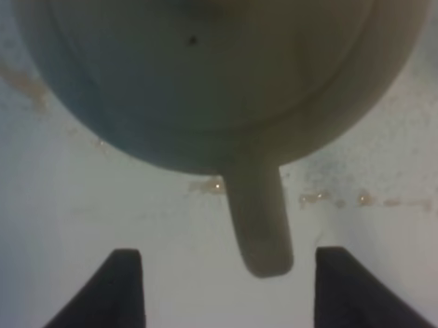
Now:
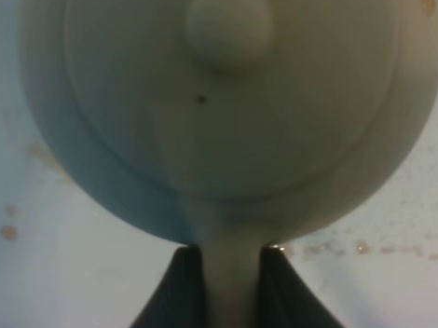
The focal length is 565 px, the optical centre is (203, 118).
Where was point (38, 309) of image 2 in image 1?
[1, 247]
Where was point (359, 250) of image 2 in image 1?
[359, 201]
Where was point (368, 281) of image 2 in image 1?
[367, 235]
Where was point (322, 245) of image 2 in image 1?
[320, 193]
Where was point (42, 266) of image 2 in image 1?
[5, 200]
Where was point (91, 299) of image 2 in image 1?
[60, 239]
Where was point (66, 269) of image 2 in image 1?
[32, 206]
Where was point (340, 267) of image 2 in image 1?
[337, 219]
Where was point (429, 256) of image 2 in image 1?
[437, 211]
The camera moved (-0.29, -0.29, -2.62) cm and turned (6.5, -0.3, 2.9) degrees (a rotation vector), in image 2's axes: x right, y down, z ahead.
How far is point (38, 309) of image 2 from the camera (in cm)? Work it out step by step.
Match in image 1: (1, 247)
Lens distortion: small
With the camera's turn undone = (1, 247) rotated by (-6.5, 0.3, -2.9) degrees = (6, 327)
Parallax in x = 6 - 38 = -32 px
Pixels from centre = 6 - 203 = -197 px
Depth = (focal length · move right - pixels from centre · move ahead) / parallax = (565 · (-0.29) - (-197) · (-2.62)) / (-32) = (-163.85 - 516.14) / (-32) = -679.99 / (-32) = 21.2 cm
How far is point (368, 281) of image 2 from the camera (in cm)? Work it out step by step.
Match in image 1: (367, 235)
Lens distortion: small
With the camera's turn undone = (367, 235) rotated by (-6.5, 0.3, -2.9) degrees = (383, 295)
Parallax in x = 383 - 368 = 15 px
Pixels from centre = 383 - 203 = 180 px
Depth = (focal length · move right - pixels from centre · move ahead) / parallax = (565 · (-0.29) - 180 · (-2.62)) / 15 = (-163.85 - (-471.6)) / 15 = 307.75 / 15 = 20.5 cm
